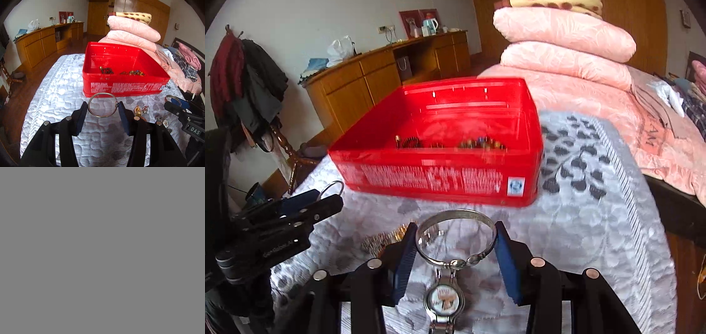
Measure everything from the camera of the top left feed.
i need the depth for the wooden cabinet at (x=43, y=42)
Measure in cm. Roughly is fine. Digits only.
100
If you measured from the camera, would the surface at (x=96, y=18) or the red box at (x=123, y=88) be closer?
red box at (x=123, y=88)
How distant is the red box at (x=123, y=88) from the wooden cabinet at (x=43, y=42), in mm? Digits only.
1618
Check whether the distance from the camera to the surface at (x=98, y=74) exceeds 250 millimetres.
no
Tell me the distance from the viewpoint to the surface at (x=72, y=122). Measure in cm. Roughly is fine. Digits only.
7
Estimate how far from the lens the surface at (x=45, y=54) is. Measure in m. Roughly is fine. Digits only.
1.15
